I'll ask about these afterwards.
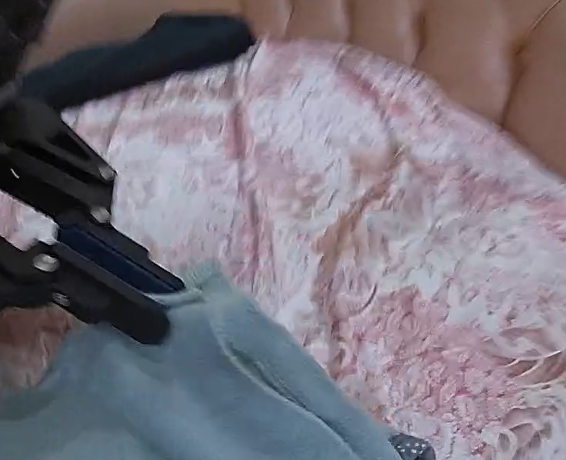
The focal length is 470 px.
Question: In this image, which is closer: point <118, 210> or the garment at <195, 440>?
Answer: garment at <195, 440>

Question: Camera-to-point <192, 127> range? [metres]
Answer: 0.370

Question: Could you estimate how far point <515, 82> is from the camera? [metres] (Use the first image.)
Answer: 0.418

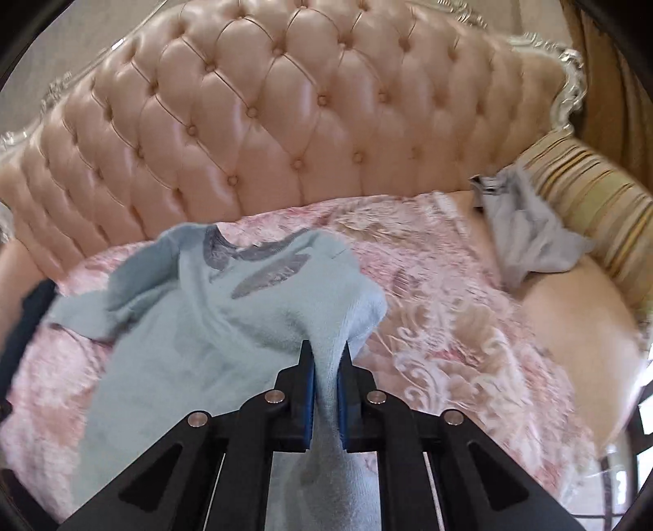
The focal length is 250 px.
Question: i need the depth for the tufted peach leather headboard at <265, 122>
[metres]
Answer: 0.383

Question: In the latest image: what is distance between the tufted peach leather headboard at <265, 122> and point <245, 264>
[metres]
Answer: 0.285

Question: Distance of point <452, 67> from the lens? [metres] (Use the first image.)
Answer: 0.476

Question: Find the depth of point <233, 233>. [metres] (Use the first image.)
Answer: 0.263

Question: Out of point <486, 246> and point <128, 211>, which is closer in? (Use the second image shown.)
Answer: point <486, 246>

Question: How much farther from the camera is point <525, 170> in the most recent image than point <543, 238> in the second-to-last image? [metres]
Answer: 0.045

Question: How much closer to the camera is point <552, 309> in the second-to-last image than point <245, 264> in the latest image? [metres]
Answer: 0.069

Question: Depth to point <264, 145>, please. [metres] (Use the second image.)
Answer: 0.410

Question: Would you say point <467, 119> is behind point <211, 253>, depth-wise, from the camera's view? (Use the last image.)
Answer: Yep

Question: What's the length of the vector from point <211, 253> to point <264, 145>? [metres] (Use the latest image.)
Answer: 0.239

